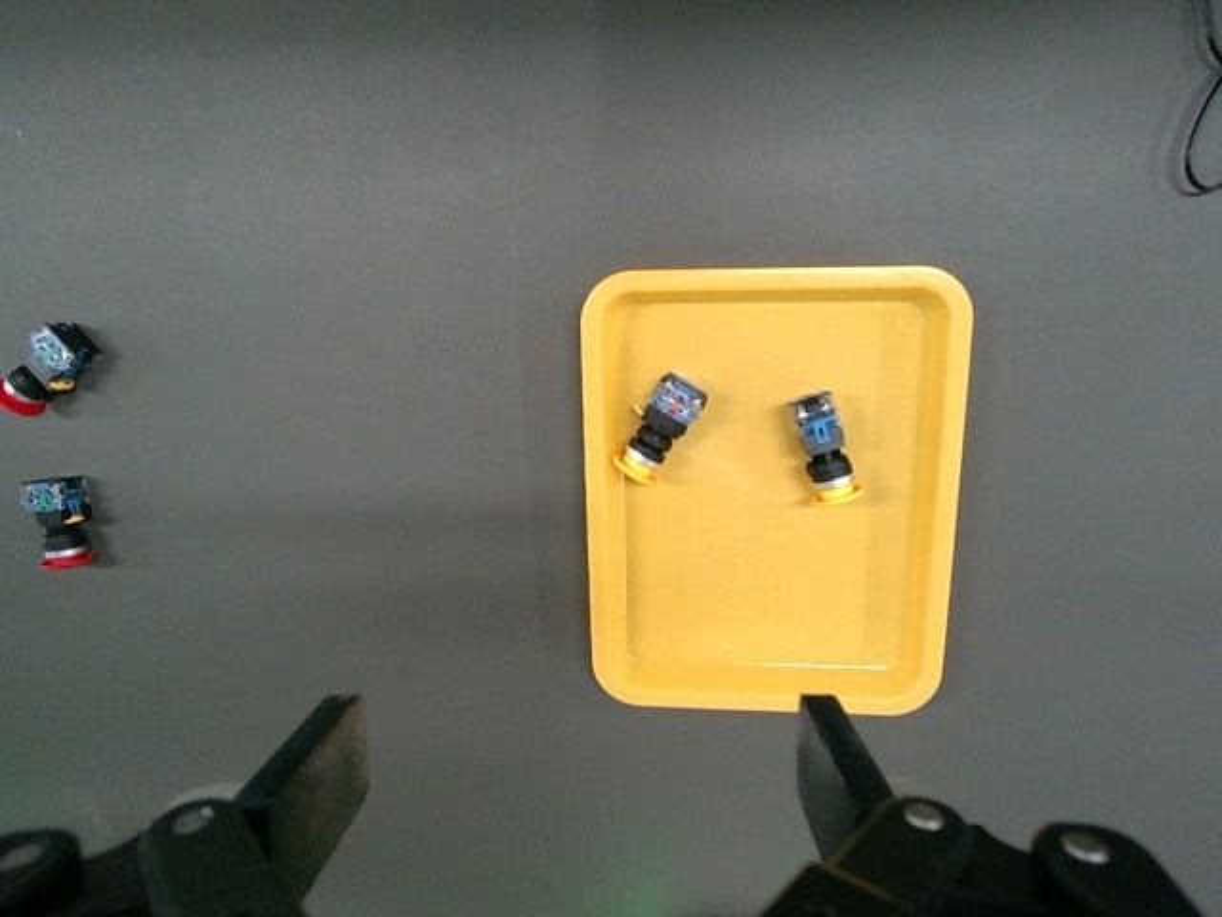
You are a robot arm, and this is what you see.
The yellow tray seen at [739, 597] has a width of 10.5 inches.
